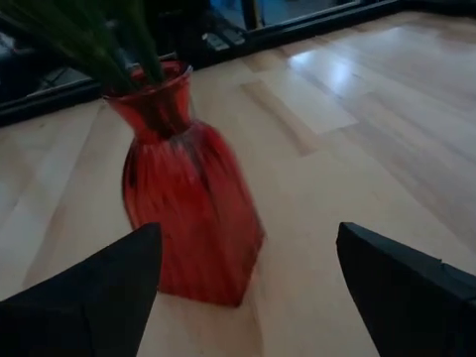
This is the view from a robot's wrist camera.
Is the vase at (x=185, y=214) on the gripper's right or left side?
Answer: It's left for the vase at (x=185, y=214).
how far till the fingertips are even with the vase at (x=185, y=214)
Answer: Around 30 mm to go.
